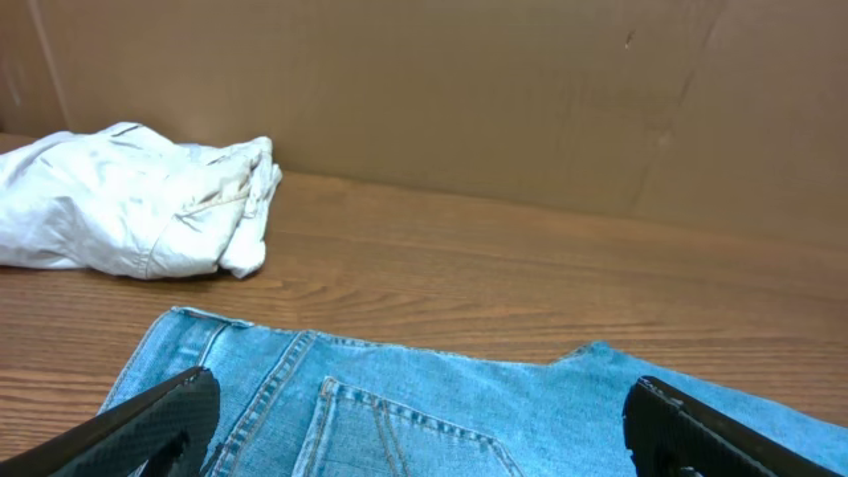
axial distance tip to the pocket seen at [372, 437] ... 11 centimeters
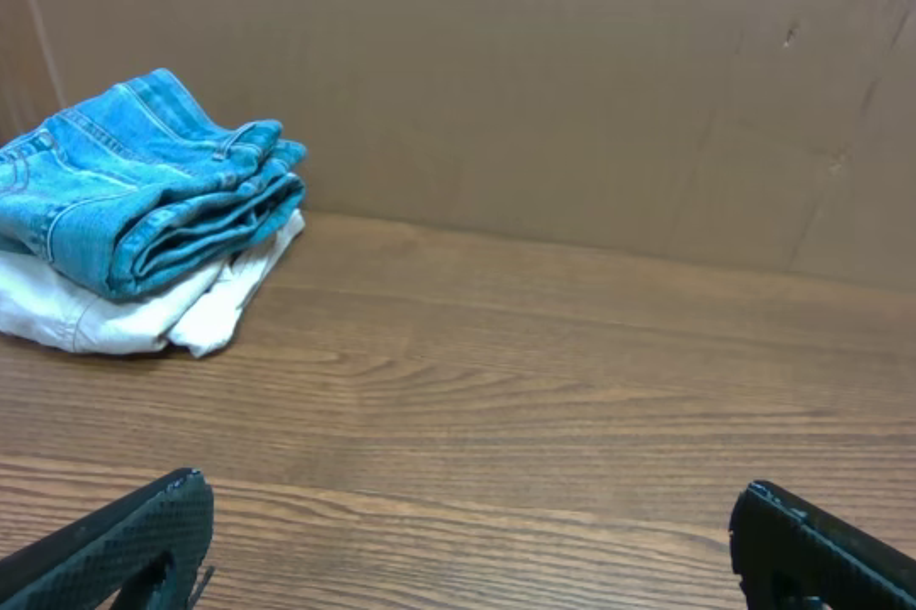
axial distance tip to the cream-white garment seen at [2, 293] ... 25 centimeters
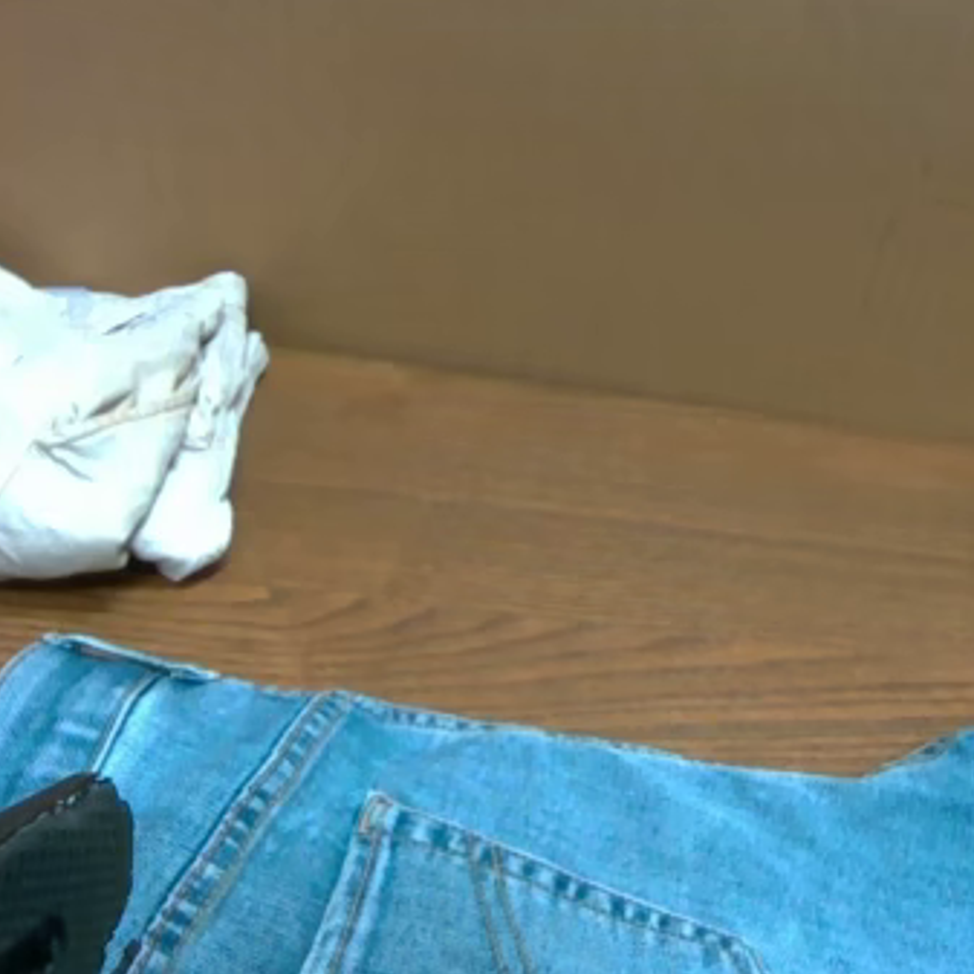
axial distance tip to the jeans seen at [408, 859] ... 13 centimeters
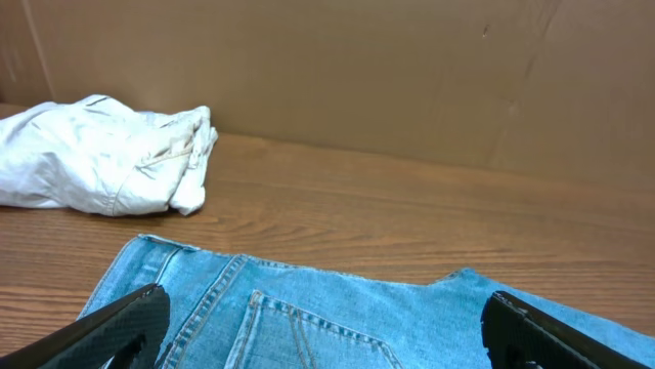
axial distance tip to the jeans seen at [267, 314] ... 13 centimeters
